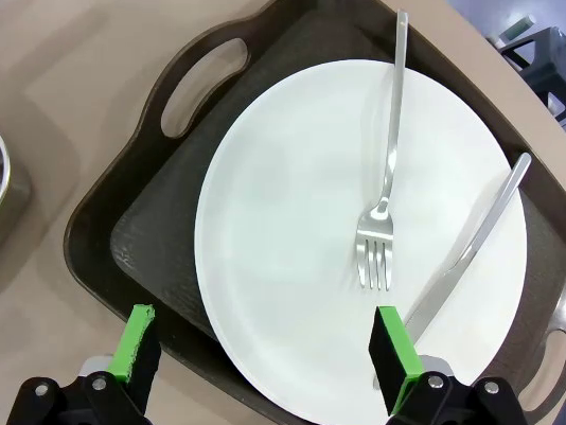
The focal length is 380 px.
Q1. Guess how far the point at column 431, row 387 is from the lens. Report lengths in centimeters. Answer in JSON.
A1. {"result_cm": 8.9}

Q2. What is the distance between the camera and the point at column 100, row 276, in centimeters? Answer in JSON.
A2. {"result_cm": 20.7}

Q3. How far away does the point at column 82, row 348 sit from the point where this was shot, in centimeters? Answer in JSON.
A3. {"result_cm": 21.4}

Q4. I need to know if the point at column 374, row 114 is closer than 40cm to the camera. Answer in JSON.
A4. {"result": true}

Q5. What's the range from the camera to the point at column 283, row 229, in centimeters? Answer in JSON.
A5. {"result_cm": 23.8}

